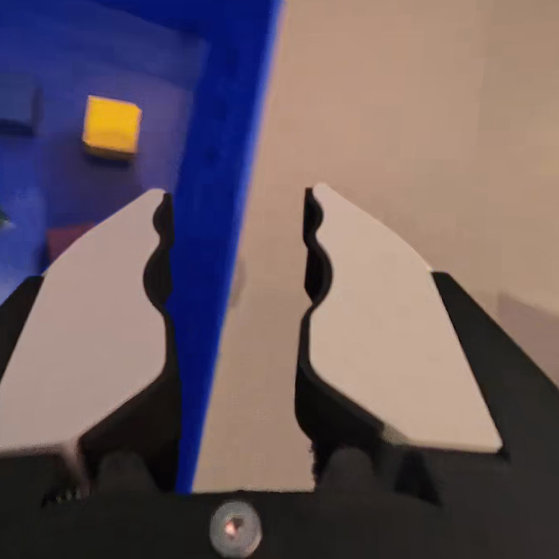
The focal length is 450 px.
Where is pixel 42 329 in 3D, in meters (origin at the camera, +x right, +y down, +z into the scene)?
(-0.043, 0.008, 0.079)

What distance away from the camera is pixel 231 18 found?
0.220 m

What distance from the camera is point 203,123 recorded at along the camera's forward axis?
9.17 inches

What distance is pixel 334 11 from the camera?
0.968 ft

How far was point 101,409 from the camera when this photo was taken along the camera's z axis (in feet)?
0.225

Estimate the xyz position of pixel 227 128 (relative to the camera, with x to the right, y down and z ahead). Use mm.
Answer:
(-24, -69, 193)

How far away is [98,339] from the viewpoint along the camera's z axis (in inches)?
3.10

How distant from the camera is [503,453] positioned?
0.069 metres

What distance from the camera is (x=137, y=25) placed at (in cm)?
24.3

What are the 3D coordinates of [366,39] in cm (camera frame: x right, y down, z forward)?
(6.1, -17.5, 30.6)

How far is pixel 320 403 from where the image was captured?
0.247ft

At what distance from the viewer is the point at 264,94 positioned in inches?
6.73
